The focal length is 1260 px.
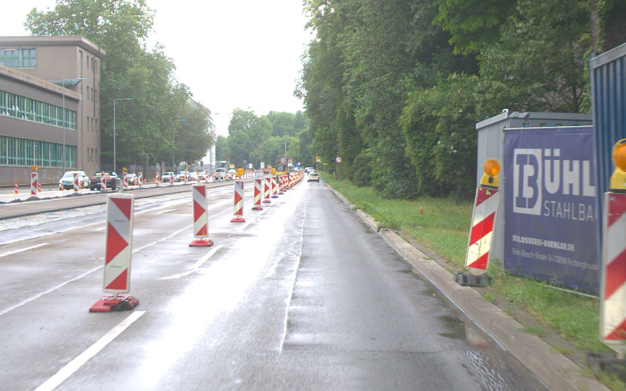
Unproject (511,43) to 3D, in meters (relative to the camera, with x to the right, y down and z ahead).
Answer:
(3.83, -2.91, 24.24)

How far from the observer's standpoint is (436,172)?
4507 cm

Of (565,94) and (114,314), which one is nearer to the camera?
(114,314)

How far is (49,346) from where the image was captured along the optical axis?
11.0 m

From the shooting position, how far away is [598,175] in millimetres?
13274

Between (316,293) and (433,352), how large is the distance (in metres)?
5.11

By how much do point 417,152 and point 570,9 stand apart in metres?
28.9

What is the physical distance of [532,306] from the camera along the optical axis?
41.4 feet

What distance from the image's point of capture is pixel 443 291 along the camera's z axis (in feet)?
50.8

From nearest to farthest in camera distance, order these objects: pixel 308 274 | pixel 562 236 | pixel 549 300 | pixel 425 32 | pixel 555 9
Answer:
pixel 549 300 < pixel 562 236 < pixel 308 274 < pixel 555 9 < pixel 425 32

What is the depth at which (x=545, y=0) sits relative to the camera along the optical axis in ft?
75.7

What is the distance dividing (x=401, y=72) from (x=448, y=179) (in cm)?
484

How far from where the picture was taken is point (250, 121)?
25653 millimetres

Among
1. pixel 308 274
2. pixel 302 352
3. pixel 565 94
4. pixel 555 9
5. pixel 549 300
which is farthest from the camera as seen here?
pixel 565 94

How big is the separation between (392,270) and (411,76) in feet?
110

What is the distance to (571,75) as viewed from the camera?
2220cm

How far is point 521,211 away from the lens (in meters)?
15.2

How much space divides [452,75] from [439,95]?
120cm

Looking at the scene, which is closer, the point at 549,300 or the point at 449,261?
the point at 549,300

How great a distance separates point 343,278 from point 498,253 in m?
2.89

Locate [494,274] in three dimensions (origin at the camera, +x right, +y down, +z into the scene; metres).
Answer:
(2.26, 0.98, 15.63)

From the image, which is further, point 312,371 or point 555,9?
point 555,9

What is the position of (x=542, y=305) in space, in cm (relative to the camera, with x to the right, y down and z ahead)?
(227, 108, 1242)
